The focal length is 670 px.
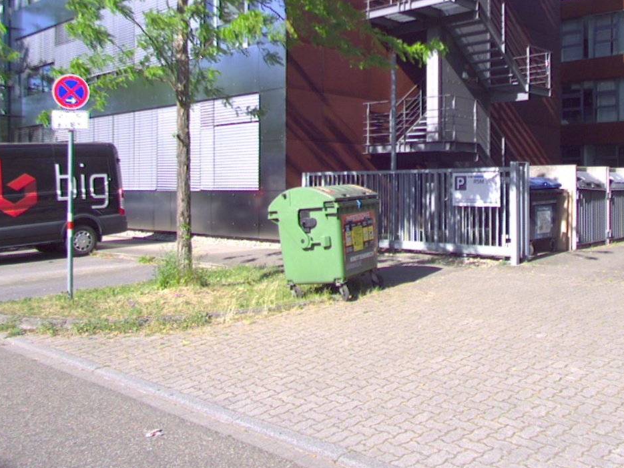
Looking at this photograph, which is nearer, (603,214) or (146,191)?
(603,214)

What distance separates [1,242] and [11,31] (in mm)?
14914

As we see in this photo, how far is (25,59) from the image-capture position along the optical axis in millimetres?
25389

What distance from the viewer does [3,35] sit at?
22781mm

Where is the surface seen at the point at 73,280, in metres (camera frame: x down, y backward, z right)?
(0.75, -12.00, -4.04)

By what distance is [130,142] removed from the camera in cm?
1997

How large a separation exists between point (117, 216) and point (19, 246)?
2148mm

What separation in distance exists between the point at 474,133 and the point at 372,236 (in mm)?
7275

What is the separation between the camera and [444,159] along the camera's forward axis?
15943 millimetres

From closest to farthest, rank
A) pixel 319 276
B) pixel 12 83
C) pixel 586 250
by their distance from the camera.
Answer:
pixel 319 276 → pixel 586 250 → pixel 12 83

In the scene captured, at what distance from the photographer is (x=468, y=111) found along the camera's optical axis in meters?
17.1

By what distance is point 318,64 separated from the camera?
15.3 meters

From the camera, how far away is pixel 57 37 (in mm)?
23408

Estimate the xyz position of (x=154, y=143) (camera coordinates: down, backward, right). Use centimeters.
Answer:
(-243, -1882, -431)

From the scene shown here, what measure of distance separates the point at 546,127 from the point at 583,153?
16.7m

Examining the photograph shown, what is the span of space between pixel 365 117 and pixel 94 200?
657cm

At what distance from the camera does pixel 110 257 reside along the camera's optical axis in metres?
14.9

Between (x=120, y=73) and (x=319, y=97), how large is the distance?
588cm

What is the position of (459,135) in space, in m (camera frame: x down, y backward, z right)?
(-2.48, -16.87, 3.85)

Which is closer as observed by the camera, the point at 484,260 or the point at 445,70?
the point at 484,260

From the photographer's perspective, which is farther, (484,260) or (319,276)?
(484,260)

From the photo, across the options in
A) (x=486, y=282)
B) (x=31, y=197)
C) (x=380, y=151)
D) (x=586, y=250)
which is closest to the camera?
(x=486, y=282)

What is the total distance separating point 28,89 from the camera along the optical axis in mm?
25507
